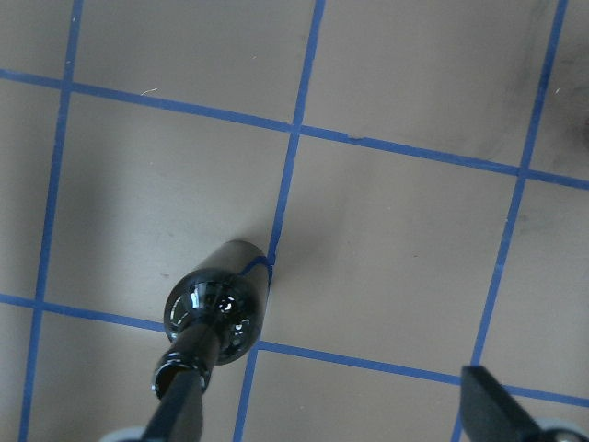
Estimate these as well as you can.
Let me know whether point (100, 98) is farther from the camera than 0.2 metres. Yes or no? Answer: yes
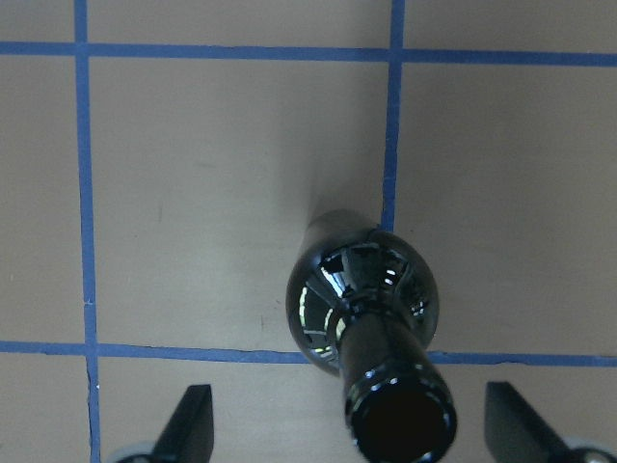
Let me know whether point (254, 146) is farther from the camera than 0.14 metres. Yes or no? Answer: yes
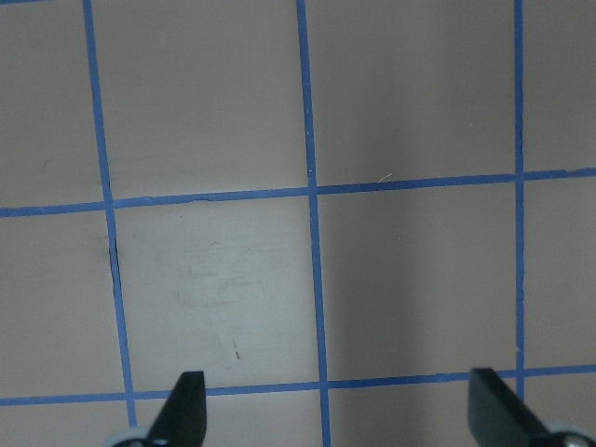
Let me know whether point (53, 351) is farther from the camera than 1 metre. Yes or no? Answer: no
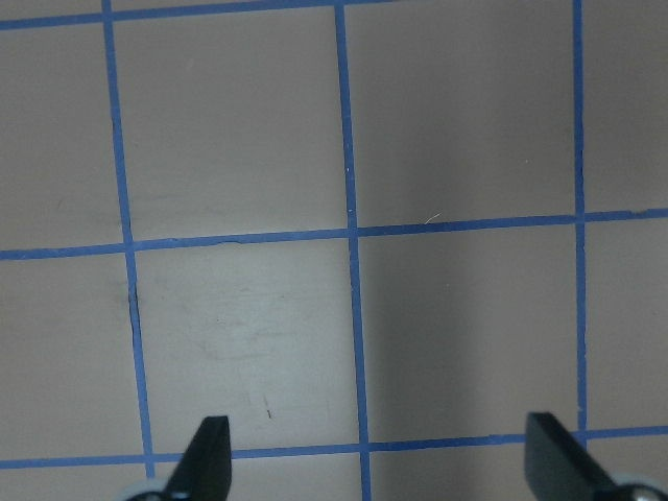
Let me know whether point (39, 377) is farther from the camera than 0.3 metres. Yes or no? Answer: yes
